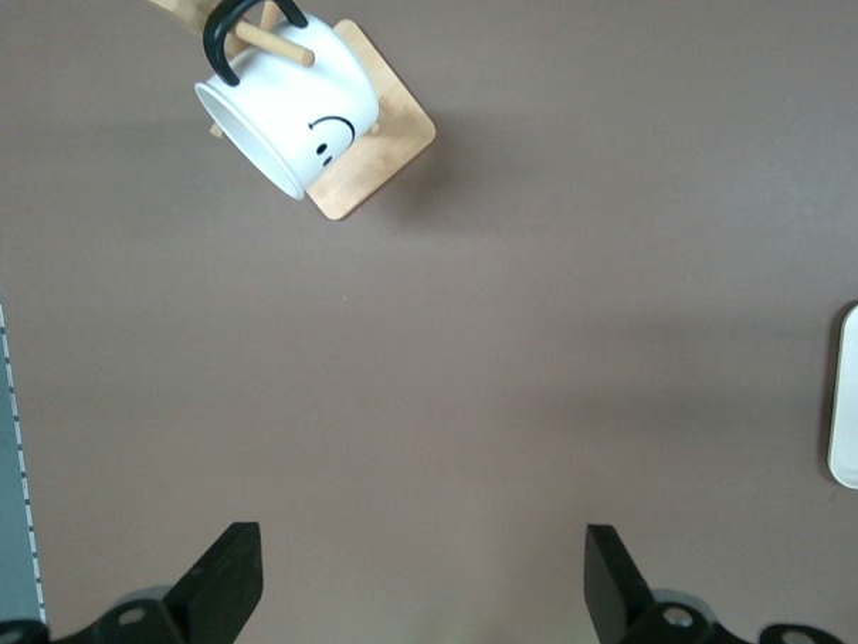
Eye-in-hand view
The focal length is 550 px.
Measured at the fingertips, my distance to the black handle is 30.9 cm.
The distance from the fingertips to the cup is 28.5 cm.
